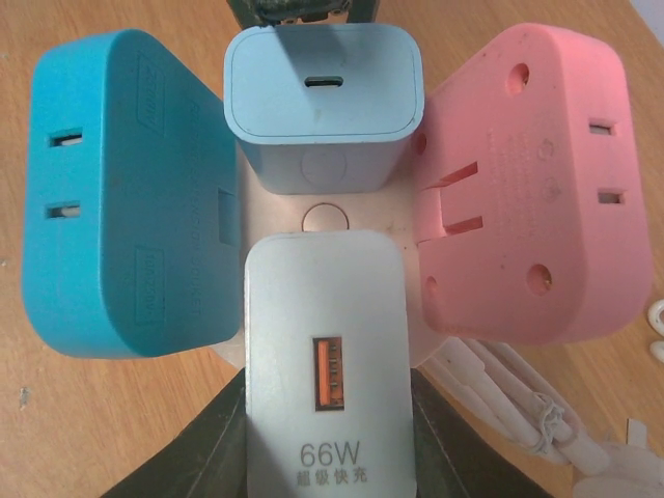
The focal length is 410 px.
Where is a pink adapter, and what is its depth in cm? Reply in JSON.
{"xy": [531, 228], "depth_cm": 7.2}
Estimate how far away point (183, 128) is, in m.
0.09
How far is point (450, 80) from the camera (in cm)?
9.8
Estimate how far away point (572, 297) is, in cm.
6.4
